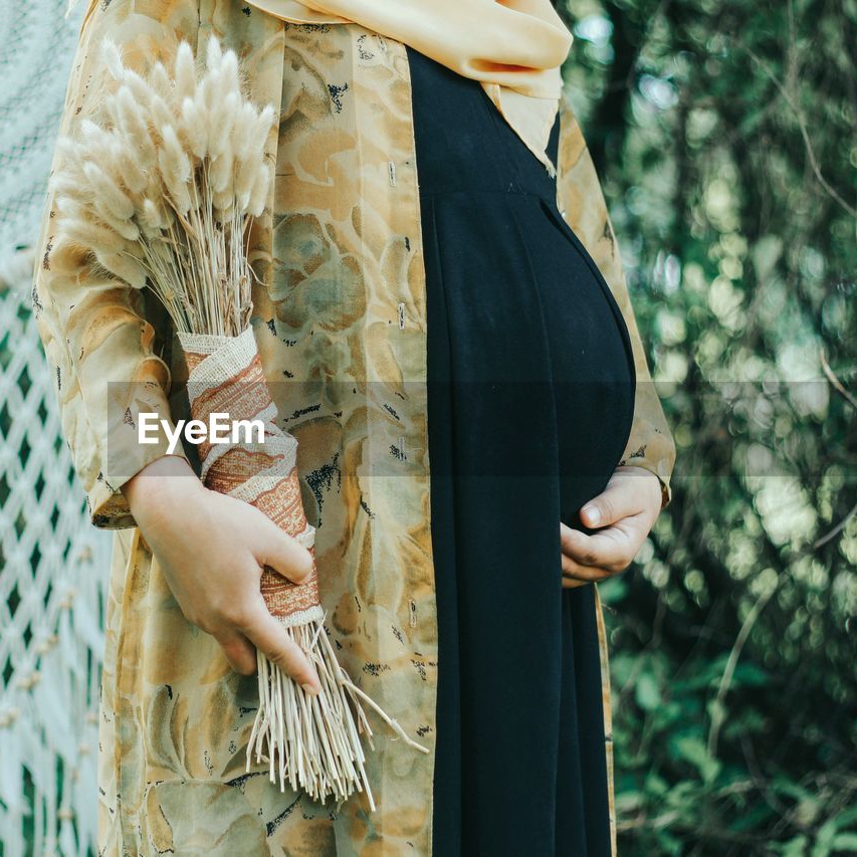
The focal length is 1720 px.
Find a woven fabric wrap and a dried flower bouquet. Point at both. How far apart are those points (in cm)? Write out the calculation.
Woven fabric wrap: pixel (248, 459), depth ≈ 99.7 cm
Dried flower bouquet: pixel (199, 269), depth ≈ 98.8 cm
Difference in the image plane ≈ 11.3 cm
Depth difference = 99.7 − 98.8 = 0.9 cm
Straight-line distance = √(difference in the image plane² + depth difference²) = √(11.3² + 0.9²) = 11.3 cm
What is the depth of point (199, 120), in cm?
93.6
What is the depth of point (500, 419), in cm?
108.5
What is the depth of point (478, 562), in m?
1.068
